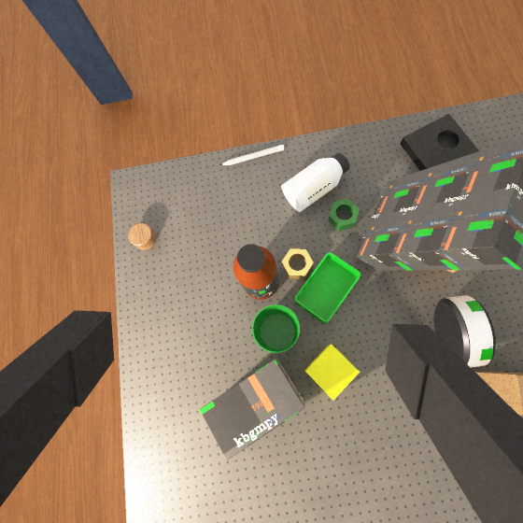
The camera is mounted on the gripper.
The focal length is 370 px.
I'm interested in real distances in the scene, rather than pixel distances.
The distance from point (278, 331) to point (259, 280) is 11.2 cm.
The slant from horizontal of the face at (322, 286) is 0 degrees.
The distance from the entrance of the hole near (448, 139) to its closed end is 1.1 cm.
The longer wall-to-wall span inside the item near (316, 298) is 8.0 cm.
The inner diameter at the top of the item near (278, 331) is 5.7 cm.
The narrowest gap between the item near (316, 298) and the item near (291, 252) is 0.6 cm.
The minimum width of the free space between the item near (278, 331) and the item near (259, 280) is 1.9 cm.
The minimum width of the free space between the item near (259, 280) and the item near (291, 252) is 1.2 cm.
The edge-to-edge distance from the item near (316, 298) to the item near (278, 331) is 1.8 cm.
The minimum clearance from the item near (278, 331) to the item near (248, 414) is 0.8 cm.
